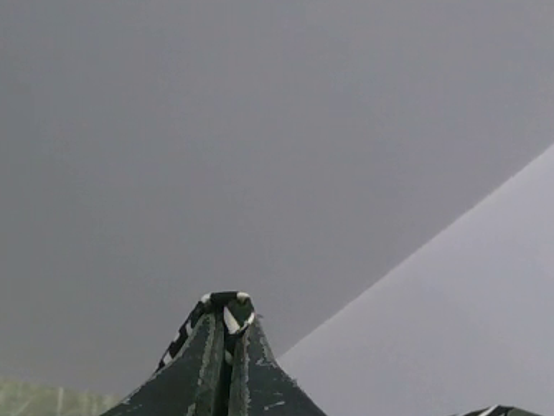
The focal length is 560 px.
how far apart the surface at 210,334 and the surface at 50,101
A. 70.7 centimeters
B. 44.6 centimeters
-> B
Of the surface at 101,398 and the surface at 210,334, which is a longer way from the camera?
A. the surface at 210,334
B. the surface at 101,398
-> B
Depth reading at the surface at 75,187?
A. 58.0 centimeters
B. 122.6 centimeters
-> A
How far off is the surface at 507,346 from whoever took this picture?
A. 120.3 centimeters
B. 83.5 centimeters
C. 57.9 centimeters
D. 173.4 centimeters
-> B
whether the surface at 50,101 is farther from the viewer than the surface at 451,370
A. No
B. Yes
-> A
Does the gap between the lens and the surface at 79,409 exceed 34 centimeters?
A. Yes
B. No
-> A
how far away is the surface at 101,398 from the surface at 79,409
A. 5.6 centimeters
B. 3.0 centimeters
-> A
